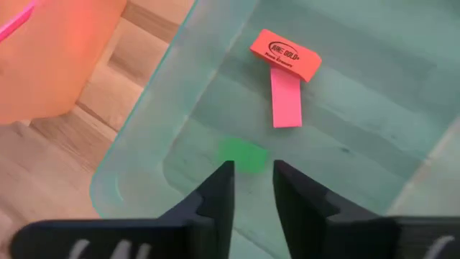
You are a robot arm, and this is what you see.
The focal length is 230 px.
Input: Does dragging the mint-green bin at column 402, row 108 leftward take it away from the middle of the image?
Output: No
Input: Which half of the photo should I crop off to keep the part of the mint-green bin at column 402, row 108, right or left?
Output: Left
